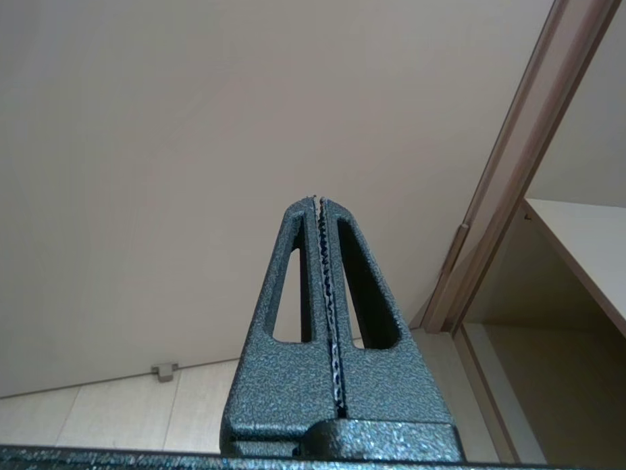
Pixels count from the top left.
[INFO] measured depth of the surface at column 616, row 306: 23.8 inches.
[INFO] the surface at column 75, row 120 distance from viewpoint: 20.9 inches.
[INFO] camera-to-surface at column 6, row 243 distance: 23.3 inches.
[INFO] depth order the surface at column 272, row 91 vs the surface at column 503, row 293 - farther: The surface at column 503, row 293.
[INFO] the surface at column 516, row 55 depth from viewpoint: 26.5 inches.
